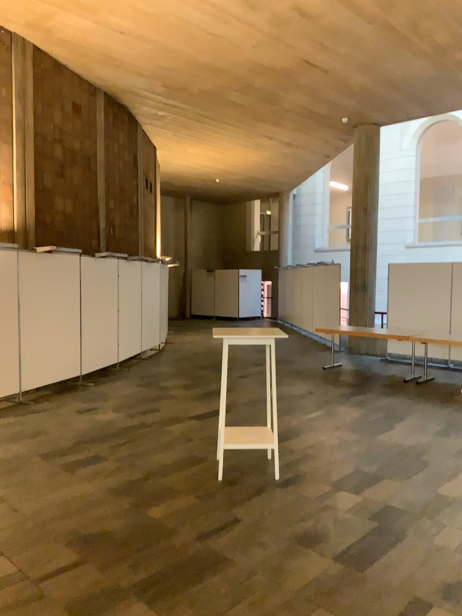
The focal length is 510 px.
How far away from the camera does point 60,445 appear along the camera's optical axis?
4805mm

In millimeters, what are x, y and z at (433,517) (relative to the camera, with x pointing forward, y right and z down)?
(3496, 1386, 1475)

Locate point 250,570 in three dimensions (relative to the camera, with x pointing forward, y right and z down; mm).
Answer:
(2848, 112, 1495)

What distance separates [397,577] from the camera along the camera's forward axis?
2.81 metres

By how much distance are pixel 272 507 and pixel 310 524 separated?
34 cm

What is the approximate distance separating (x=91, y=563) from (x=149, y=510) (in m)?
0.71

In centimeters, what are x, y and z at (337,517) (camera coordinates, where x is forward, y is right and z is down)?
(349, 73, 147)

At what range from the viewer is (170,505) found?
364 cm

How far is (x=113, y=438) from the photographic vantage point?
499 cm

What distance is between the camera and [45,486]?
3.94 meters

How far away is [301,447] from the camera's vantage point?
482 centimetres

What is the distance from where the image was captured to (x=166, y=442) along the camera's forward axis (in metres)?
4.89

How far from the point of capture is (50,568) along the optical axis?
9.30 feet

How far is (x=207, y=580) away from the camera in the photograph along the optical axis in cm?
275
